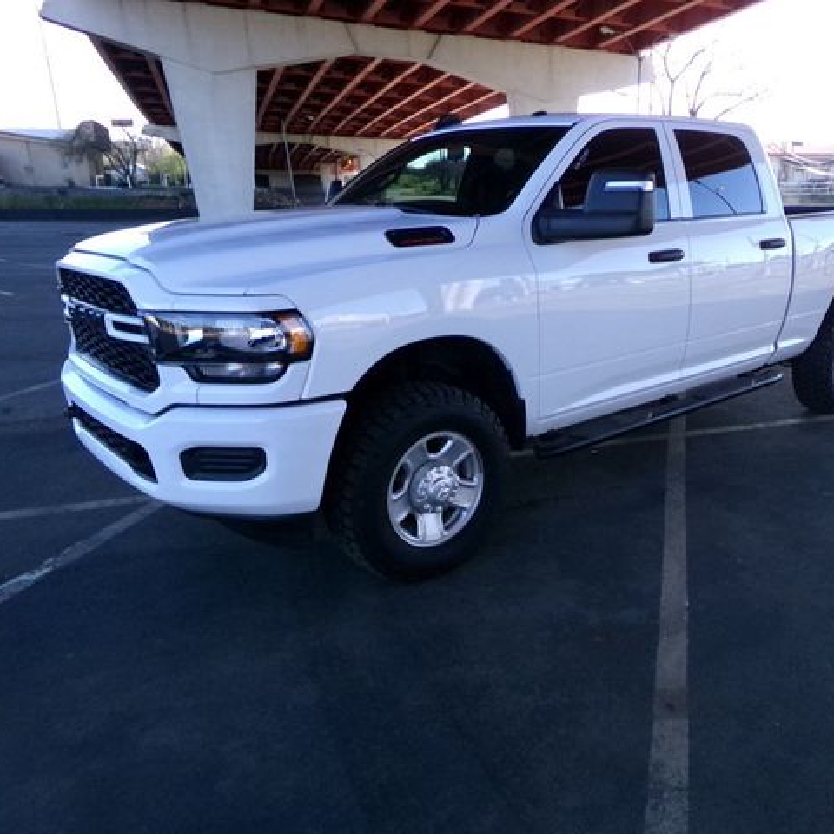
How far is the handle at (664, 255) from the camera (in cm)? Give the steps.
Endpoints: (648, 258), (684, 254)
Actual size: about 19.0 cm
Size in the image = sqrt((684 - 648)^2 + (258 - 254)^2) = 36 px
Focal length: about 770 px
Depth = focal length * actual size / size in the image = 770 * 19.0 / 36 = 406.4 cm
